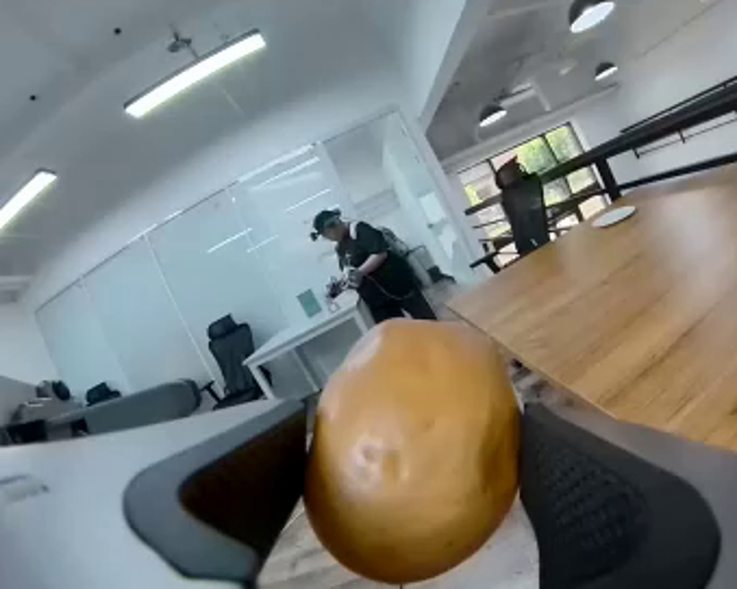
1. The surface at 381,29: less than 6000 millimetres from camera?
yes
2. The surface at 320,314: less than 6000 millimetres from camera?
yes
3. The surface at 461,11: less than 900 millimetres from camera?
no
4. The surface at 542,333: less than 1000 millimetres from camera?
yes
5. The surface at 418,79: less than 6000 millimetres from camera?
yes
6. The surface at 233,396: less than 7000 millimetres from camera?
yes
